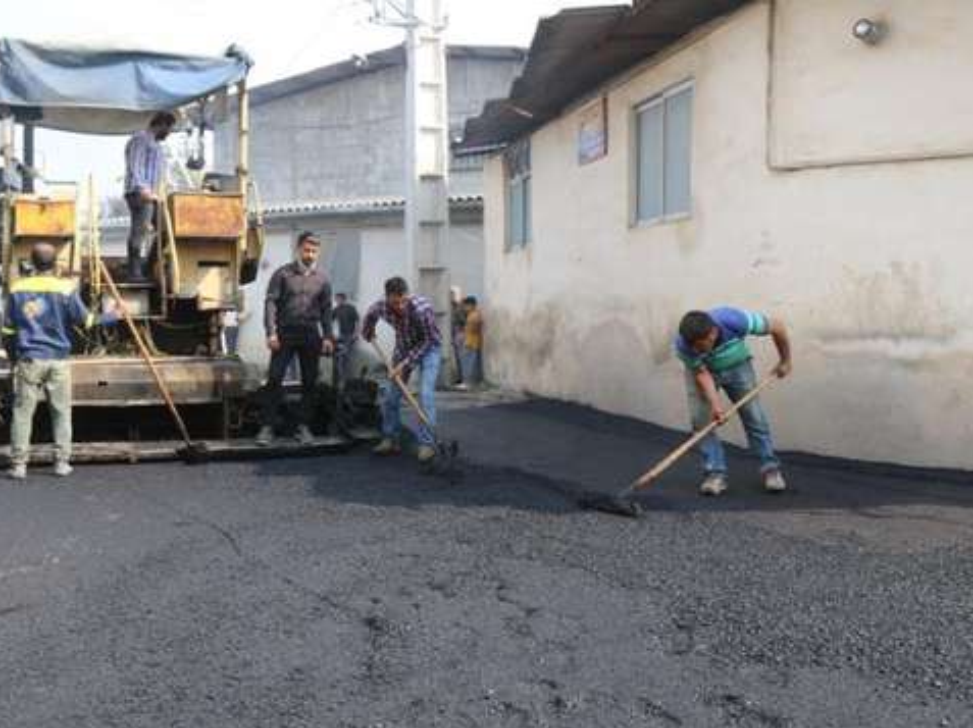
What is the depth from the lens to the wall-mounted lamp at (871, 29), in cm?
758.2
